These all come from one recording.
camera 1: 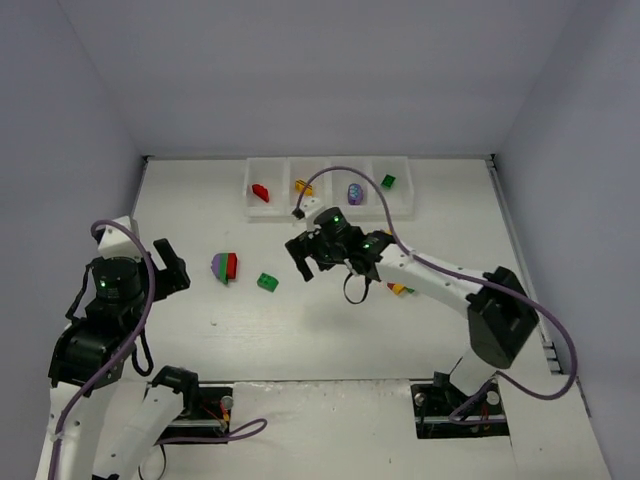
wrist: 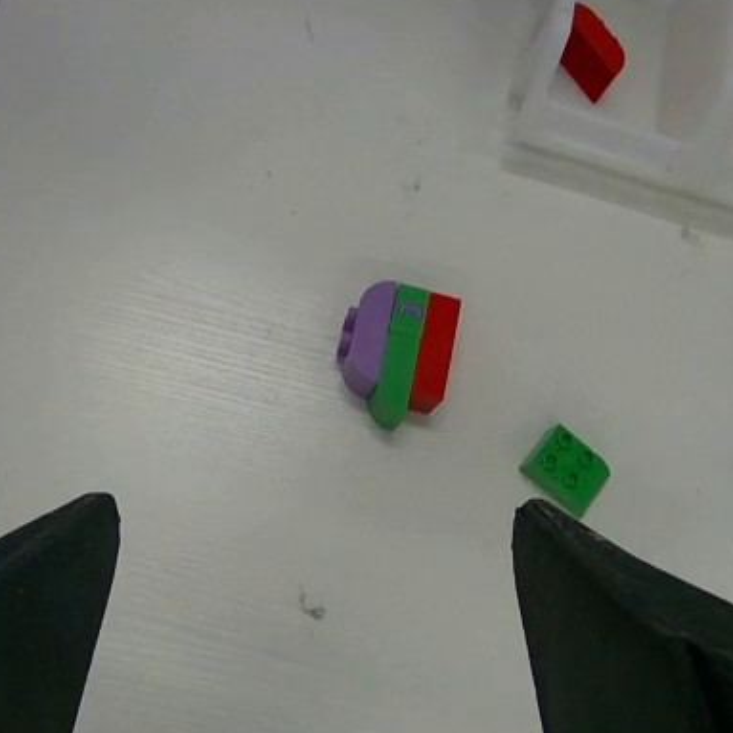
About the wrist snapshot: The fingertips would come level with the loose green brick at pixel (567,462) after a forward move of 177 millimeters.
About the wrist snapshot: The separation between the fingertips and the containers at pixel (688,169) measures 434 millimeters.
